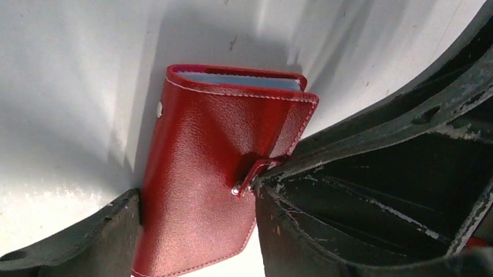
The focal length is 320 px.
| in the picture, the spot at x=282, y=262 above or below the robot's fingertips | below |
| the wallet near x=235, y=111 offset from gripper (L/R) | right 1.6 cm |
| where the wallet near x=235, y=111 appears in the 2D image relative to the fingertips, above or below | above |
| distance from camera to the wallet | 12.6 cm |
